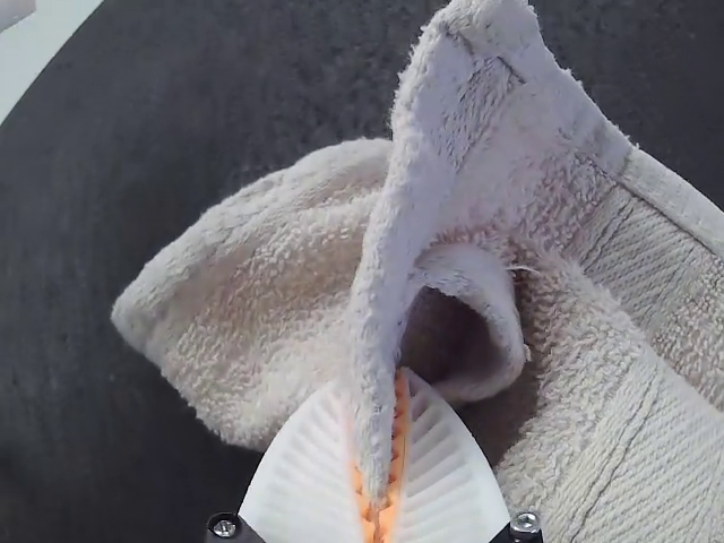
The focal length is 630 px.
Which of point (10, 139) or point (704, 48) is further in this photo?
point (10, 139)

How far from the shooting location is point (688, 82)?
17.5cm

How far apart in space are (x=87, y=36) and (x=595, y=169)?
0.313 meters

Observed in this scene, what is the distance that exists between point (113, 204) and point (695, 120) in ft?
0.773

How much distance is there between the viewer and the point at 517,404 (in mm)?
156

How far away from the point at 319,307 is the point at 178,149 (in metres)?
0.124

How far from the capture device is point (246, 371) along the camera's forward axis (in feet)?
0.554

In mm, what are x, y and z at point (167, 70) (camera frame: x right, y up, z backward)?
(-99, 105, -274)

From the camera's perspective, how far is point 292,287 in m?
0.167

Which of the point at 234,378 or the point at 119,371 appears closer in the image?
the point at 234,378

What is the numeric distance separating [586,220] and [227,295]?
0.331 feet

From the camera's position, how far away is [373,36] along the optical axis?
23.0cm

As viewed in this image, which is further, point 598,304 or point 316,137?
point 316,137

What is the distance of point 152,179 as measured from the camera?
0.249 metres

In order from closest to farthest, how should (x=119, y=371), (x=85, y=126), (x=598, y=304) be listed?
(x=598, y=304) → (x=119, y=371) → (x=85, y=126)

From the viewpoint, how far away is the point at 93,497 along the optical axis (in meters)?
0.203

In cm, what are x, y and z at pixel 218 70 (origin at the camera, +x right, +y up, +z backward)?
(-6.8, 9.6, -25.8)

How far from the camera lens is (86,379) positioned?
0.225 metres

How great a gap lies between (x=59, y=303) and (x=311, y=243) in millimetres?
150

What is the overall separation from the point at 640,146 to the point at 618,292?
0.169ft

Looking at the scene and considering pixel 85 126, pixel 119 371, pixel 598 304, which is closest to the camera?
pixel 598 304

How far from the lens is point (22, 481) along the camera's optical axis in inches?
8.69

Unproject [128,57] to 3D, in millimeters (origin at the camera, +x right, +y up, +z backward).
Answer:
(-131, 124, -293)
